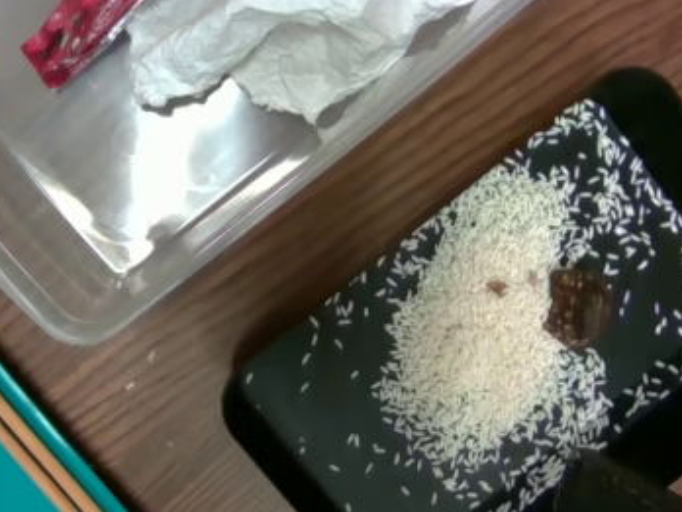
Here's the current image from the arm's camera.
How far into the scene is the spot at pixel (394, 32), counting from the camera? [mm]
294 mm

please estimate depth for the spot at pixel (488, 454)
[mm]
373 mm

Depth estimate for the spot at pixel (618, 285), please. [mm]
377 mm

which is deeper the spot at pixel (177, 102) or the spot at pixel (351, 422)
the spot at pixel (351, 422)

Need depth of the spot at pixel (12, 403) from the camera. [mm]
316 mm

